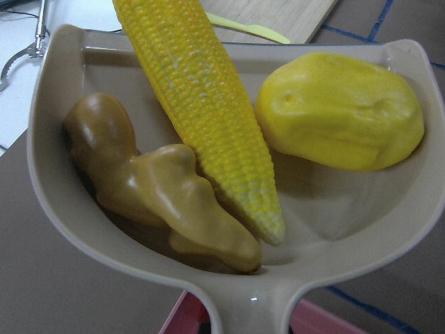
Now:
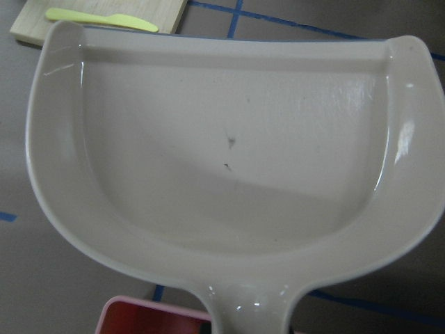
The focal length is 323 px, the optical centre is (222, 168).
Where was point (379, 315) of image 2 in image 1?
out of view
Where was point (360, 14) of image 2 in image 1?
out of view
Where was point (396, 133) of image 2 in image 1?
out of view
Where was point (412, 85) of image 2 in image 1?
out of view
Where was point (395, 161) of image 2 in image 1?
out of view
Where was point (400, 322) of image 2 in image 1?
out of view
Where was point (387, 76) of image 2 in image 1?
out of view
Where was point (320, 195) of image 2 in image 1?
out of view
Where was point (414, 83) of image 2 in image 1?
out of view
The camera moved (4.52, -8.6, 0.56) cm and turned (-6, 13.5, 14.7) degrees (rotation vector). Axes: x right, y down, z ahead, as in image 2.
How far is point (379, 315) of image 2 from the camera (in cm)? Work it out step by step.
In image 1: out of view, so can't triangulate
Depth by eye ≈ 40.4 cm
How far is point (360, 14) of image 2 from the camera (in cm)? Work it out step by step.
In image 1: out of view, so can't triangulate
Depth by eye ≈ 55.3 cm
